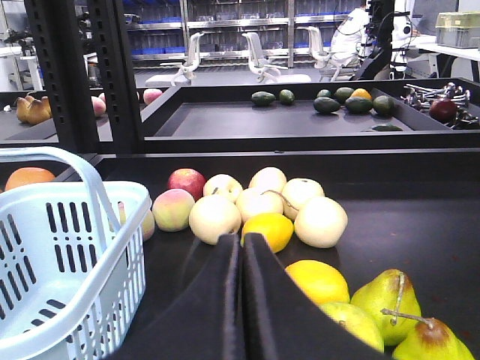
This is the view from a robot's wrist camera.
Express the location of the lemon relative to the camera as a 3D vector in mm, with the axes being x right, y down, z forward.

58, 90, 568

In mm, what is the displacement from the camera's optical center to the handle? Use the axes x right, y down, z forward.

-169, -13, 325

